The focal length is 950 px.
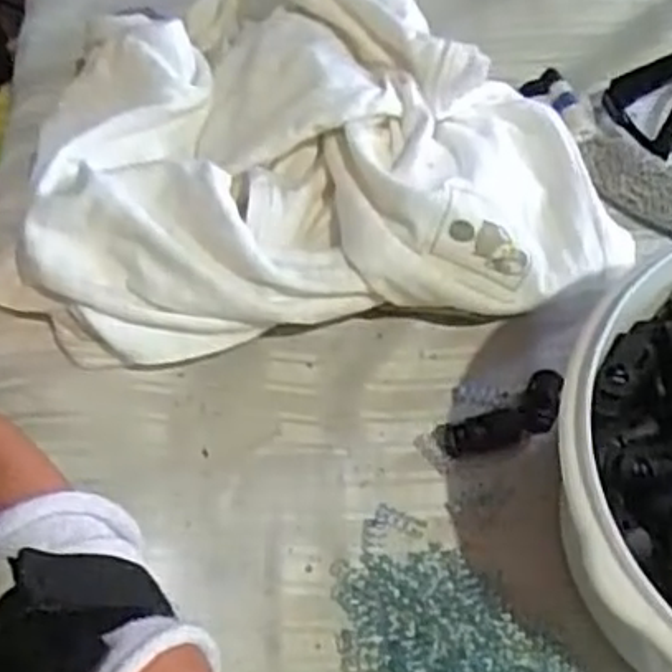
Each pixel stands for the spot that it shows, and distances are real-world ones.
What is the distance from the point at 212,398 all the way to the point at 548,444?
0.408 feet

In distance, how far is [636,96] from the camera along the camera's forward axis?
1.350ft

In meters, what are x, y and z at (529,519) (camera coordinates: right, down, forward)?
(0.067, 0.064, 0.324)

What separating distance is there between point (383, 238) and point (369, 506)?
0.094 metres

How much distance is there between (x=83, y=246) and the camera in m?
0.335

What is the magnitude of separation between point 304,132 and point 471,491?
14.1 cm

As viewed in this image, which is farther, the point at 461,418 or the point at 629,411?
the point at 461,418

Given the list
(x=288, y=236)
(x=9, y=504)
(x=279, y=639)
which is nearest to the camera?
(x=9, y=504)

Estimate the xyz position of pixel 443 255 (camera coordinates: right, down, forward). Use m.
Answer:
(0.038, -0.028, 0.337)

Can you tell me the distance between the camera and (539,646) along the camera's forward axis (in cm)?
29.9

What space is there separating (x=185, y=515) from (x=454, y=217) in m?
0.139

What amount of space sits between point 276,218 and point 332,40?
0.080m

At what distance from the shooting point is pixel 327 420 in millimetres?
349

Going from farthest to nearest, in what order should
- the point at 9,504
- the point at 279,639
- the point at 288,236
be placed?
the point at 288,236
the point at 279,639
the point at 9,504

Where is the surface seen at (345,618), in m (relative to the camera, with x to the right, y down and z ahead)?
(0.003, 0.094, 0.312)

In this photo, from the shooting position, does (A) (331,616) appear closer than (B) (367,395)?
Yes

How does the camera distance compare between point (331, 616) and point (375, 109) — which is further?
point (375, 109)

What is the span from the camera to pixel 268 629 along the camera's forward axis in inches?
12.30

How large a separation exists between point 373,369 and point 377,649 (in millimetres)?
106

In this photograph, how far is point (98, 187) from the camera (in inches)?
13.00

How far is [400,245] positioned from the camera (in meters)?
0.338

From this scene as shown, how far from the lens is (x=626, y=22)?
1.470ft

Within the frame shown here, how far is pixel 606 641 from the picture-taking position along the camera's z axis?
0.301 metres
